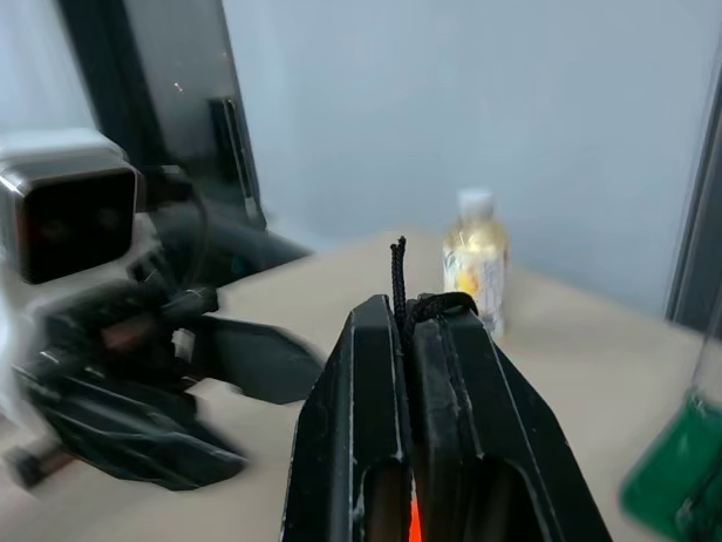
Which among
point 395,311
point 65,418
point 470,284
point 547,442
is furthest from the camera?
point 470,284

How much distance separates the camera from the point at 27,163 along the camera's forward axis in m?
0.140

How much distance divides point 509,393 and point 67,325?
0.148 m

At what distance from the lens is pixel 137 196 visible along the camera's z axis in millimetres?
173

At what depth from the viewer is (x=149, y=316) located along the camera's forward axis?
16.9cm

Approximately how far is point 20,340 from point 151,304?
0.044 m

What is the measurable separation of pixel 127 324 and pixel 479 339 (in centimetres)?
13.6

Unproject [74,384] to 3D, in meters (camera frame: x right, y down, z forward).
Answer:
(-0.091, 0.036, 0.144)

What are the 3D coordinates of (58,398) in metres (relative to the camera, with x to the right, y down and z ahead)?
(-0.095, 0.040, 0.143)

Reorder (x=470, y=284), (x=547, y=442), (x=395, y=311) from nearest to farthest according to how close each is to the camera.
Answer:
(x=547, y=442), (x=395, y=311), (x=470, y=284)

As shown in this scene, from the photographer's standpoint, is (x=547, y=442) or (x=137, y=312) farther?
(x=137, y=312)

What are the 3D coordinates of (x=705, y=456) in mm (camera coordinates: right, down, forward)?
(260, 141, 349)

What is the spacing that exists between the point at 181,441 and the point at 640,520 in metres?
0.345

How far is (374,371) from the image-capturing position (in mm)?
67

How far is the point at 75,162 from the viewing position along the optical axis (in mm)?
150

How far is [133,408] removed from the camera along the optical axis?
5.11 inches

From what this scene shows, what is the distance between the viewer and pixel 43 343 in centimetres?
15.6

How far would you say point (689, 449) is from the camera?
35.7 cm

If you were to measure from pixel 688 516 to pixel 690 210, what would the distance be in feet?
1.472

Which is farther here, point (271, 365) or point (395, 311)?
point (271, 365)

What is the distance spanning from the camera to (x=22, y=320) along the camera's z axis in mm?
158

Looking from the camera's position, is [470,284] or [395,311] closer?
[395,311]

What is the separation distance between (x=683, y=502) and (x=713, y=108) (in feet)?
1.615
